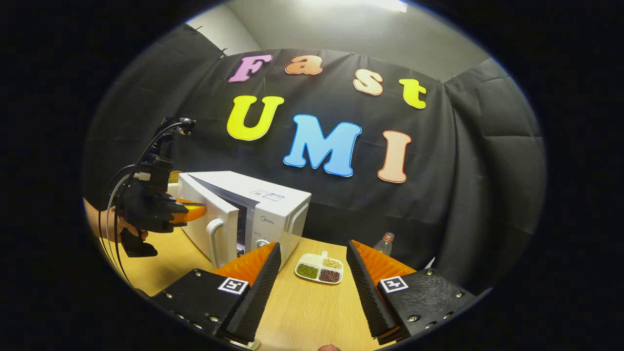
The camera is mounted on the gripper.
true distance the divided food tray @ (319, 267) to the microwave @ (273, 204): 29 centimetres
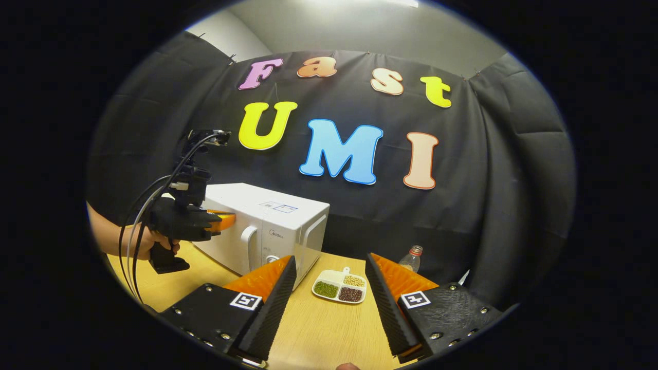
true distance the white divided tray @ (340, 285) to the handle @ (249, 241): 30 centimetres
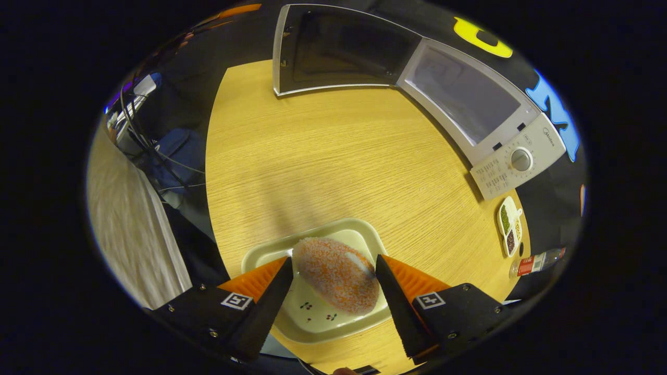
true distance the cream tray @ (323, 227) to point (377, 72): 40 centimetres
